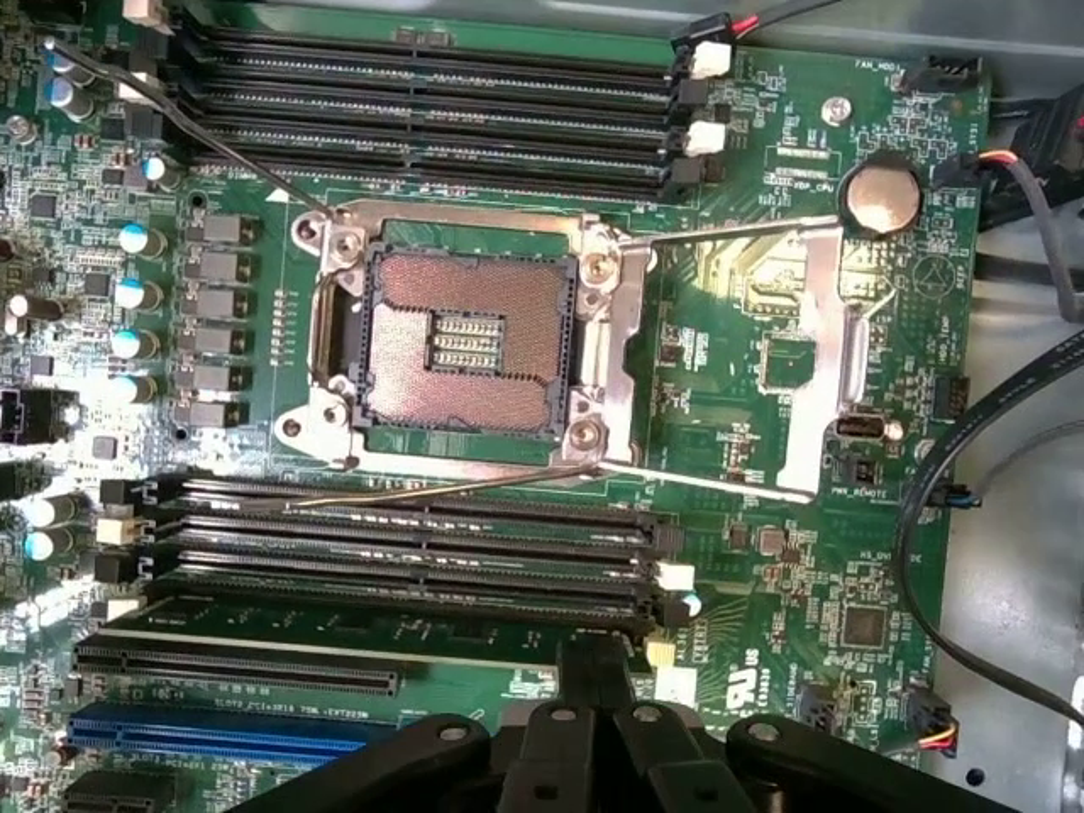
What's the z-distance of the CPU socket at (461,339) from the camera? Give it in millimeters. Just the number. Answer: 188
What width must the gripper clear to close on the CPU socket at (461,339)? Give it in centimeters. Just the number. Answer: 6.4
